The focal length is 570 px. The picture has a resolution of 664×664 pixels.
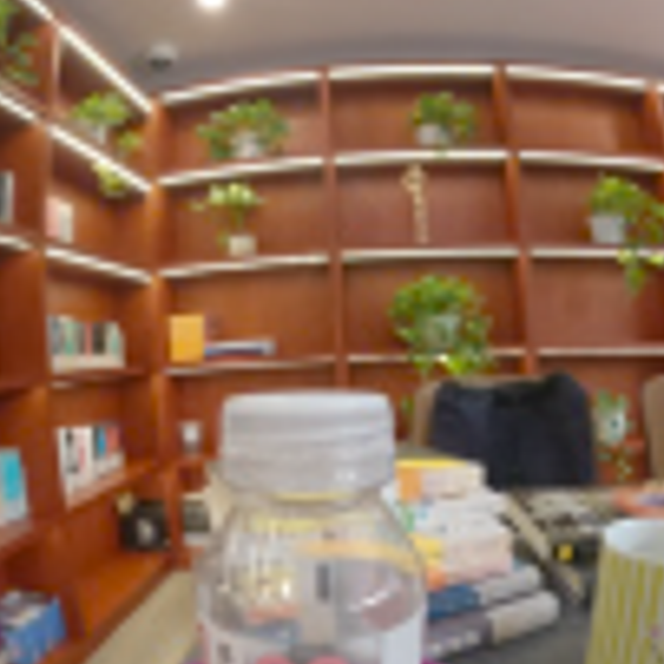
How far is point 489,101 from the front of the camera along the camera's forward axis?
2.499 m

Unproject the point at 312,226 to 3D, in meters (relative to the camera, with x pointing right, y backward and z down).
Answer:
(-0.086, -2.567, -0.479)

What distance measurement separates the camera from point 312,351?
2540mm

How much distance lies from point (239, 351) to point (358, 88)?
4.438 feet

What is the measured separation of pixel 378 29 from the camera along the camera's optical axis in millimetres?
2309

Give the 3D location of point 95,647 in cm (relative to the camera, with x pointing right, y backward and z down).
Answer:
(-83.4, -166.2, 107.5)

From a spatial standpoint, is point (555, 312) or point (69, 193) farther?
point (555, 312)

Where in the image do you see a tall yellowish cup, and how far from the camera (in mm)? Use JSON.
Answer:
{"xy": [654, 608], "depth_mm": 237}

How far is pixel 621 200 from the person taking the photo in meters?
2.207

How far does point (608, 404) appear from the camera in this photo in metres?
2.215

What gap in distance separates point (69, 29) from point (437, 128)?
1555 millimetres

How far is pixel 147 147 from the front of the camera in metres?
2.514

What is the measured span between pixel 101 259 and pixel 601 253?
79.19 inches

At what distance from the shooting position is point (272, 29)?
2276 millimetres

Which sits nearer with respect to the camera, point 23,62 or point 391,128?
point 23,62

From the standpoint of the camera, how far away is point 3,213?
1.592 metres

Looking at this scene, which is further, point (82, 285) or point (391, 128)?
point (391, 128)

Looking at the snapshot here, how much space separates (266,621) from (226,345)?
8.145ft
